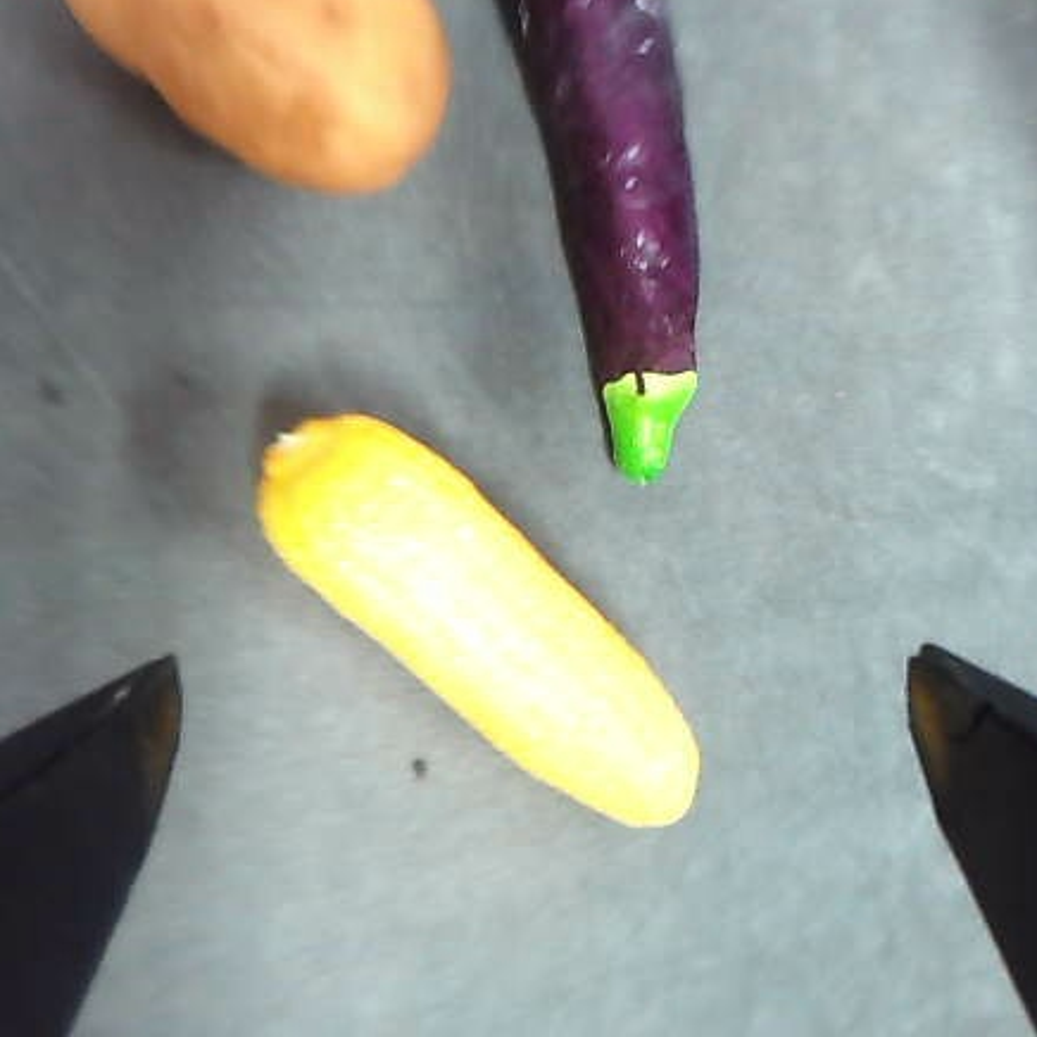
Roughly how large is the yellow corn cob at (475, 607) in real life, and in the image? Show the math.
Actual size: about 13.3 cm
Edges: (278, 438), (693, 794)
Size in pixels = sqrt((693 - 278)^2 + (794 - 438)^2) = 547 px
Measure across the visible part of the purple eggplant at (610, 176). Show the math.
Actual size: about 4.0 cm
Edges: (555, 191), (689, 156)
Size in pixels = sqrt((689 - 555)^2 + (191 - 156)^2) = 138 px
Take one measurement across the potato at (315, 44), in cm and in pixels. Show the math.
Actual size: about 7.8 cm
Edges: (98, 44), (445, 44)
Size in pixels = 445 - 98 = 347 px
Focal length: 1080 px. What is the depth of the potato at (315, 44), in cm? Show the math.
Distance from the camera = focal length * actual size / size in pixels = 1080 * 7.8 / 347 = 24.3 cm
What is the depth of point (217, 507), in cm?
25.9
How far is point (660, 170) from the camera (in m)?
0.284
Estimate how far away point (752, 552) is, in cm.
32.0
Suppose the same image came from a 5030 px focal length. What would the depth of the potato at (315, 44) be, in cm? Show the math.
Distance from the camera = focal length * actual size / size in pixels = 5030 * 7.8 / 347 = 113.1 cm
